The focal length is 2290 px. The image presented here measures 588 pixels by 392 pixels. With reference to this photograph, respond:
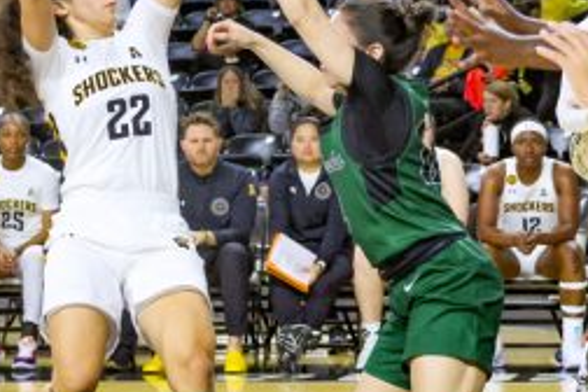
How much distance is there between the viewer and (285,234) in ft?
41.9

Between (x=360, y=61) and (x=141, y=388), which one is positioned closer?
(x=360, y=61)

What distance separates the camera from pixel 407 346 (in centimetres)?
584

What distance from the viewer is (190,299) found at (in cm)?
596

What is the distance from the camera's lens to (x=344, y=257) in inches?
502

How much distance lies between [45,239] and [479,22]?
27.4 feet

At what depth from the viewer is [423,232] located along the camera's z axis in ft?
19.3

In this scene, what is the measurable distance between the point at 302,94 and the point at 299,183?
671cm

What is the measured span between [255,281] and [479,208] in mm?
1673

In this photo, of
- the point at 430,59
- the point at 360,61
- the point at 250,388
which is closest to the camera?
the point at 360,61

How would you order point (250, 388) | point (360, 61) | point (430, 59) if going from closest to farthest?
point (360, 61) → point (250, 388) → point (430, 59)

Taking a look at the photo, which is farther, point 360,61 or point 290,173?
point 290,173

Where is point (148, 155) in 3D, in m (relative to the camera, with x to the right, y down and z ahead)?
(-0.39, -0.11, 6.09)

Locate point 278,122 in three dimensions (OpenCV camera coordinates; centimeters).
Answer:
(-10, -49, 1520)

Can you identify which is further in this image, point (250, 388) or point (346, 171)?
point (250, 388)

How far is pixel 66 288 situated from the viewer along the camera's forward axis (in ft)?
19.7

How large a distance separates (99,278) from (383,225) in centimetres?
76

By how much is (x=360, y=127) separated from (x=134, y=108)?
2.09 feet

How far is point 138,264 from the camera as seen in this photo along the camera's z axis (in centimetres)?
600

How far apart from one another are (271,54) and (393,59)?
356 millimetres

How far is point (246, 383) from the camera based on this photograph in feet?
39.7

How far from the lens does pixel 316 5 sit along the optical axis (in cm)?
574

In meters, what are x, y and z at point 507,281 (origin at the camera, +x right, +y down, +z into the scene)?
(1.16, 0.46, 12.55)
